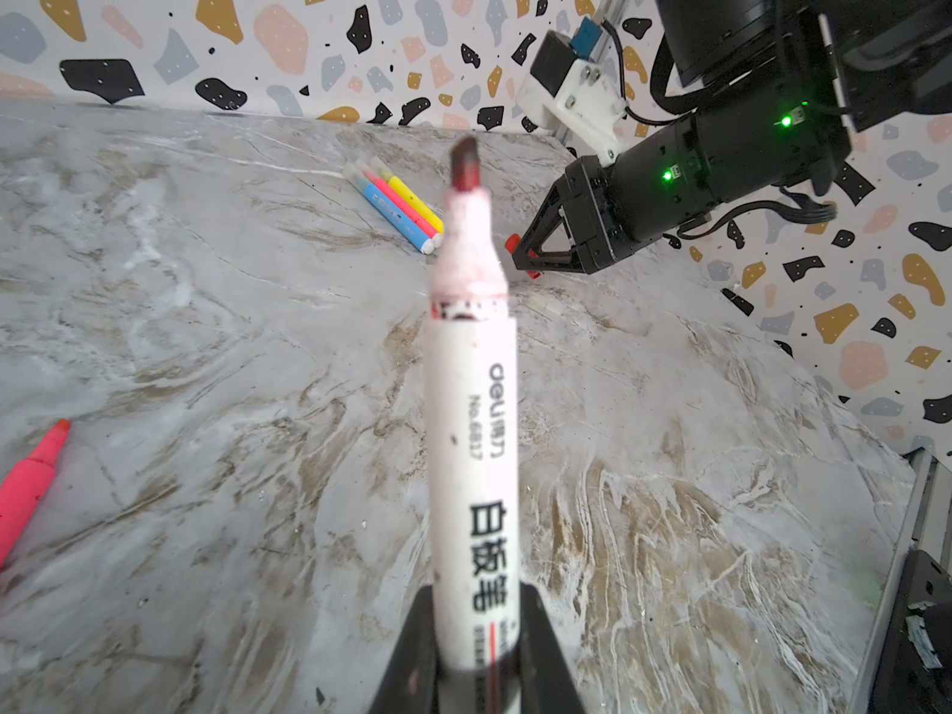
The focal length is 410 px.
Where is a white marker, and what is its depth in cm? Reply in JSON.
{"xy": [472, 391], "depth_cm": 6.1}
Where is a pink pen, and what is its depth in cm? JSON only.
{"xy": [408, 210], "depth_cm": 42.2}
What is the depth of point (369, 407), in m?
0.288
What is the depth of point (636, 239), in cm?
28.2
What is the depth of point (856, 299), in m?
0.549
